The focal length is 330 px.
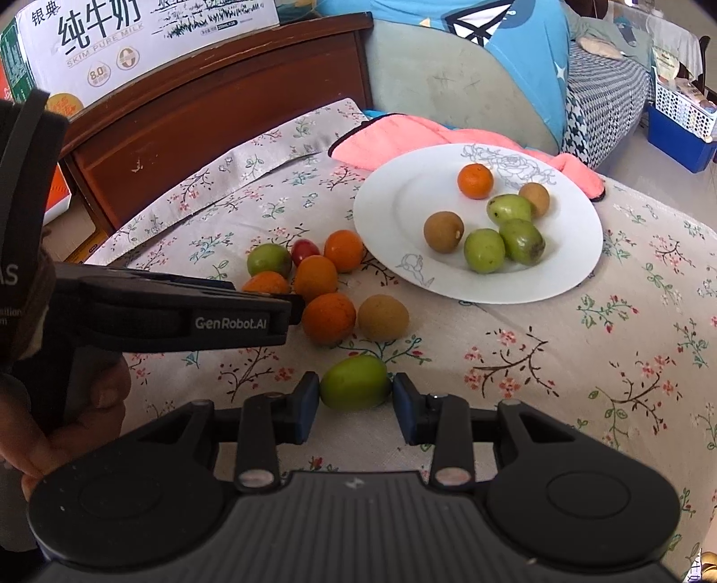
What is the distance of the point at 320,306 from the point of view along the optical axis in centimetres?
18.9

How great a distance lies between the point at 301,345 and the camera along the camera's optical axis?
20.6 cm

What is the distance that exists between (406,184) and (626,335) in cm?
22.0

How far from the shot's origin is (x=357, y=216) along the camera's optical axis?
255mm

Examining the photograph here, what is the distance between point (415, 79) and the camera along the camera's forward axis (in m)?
0.418

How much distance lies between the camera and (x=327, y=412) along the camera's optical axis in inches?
6.81

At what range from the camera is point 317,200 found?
1.028 feet

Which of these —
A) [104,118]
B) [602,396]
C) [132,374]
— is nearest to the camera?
[602,396]

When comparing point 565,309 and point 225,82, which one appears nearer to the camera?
point 565,309

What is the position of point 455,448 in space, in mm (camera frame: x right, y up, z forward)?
(23, -33, 67)

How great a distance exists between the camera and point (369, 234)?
240 millimetres

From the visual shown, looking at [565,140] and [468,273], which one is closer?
[468,273]

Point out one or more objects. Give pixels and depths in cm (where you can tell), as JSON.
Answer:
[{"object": "green fruit", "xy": [354, 382], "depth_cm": 13.4}, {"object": "milk carton box", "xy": [133, 39]}, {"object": "white plate", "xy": [395, 211], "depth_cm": 26.4}]

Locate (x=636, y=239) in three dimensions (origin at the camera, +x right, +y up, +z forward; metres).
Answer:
(0.256, 0.057, 0.217)

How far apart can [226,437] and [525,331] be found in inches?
6.76

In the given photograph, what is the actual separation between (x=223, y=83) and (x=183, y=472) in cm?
42.7

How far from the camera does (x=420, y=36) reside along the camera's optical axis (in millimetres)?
355

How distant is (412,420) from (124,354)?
0.244 meters
